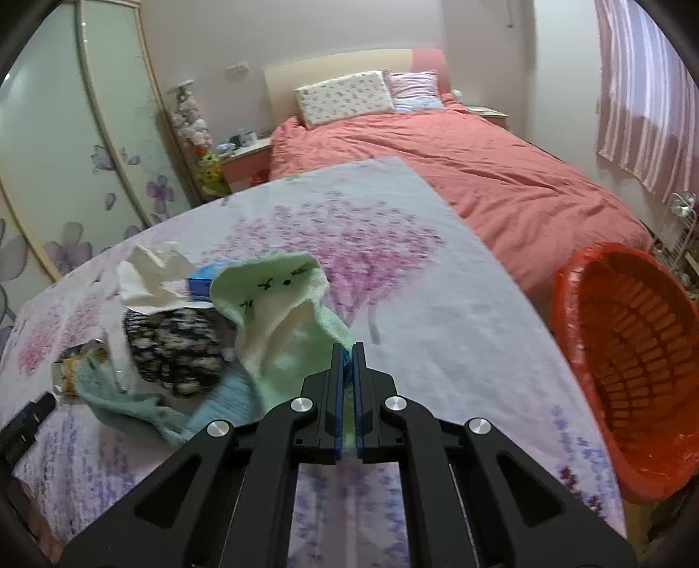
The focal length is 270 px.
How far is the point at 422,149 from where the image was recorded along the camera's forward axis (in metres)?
1.100

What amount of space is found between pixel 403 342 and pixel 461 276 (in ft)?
0.245

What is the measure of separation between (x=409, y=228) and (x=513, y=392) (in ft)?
0.563

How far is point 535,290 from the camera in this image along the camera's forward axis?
492 mm

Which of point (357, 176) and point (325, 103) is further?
point (325, 103)

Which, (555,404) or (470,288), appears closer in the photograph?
(555,404)

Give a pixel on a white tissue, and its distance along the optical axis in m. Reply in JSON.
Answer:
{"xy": [153, 280], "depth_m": 0.159}

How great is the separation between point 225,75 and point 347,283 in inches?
88.82

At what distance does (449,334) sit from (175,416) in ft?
0.604

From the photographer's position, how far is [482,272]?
0.196 metres

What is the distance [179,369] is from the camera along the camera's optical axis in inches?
5.41

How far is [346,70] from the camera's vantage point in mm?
1571

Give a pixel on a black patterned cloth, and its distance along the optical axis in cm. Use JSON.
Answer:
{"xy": [175, 345], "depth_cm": 13.5}

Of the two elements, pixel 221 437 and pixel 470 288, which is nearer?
pixel 221 437

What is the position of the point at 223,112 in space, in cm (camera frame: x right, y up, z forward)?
(-100.7, 137.9, 165.8)

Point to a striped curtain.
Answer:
(642,96)

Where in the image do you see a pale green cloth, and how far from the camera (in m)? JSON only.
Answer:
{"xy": [284, 323], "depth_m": 0.143}

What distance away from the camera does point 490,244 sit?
0.580 metres

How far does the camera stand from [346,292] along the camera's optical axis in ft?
0.670

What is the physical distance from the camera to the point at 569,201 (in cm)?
67.6

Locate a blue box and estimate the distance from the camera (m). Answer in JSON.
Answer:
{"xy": [203, 286], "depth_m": 0.165}

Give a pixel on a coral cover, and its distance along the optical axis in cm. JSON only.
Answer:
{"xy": [481, 166], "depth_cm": 92.2}

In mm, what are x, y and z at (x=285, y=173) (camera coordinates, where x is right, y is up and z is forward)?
(-293, 504, 1128)
